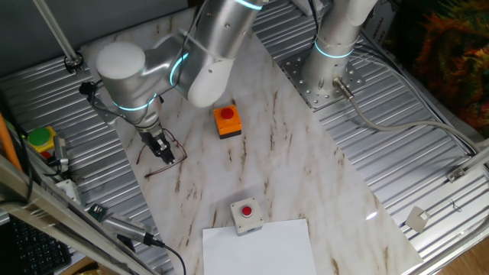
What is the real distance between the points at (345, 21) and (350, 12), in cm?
4.1
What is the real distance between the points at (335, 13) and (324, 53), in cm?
15.0
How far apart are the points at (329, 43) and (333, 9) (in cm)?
11.1
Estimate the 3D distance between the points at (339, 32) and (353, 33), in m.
0.044
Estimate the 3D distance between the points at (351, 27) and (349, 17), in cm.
4.5
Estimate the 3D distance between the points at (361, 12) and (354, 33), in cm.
8.6
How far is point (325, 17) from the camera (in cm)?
101.1
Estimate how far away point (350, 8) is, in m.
0.905
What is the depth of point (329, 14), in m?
0.986
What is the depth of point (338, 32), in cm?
99.9
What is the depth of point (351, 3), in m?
0.891
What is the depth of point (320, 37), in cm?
105.9
